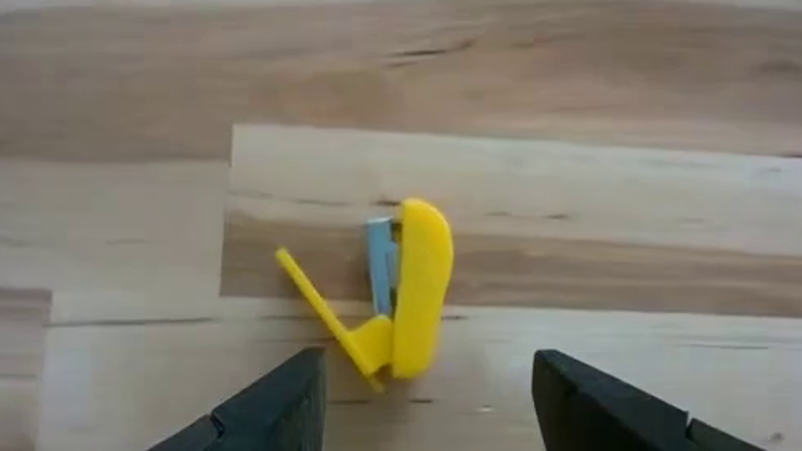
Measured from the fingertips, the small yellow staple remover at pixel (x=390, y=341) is 1.6 cm away.
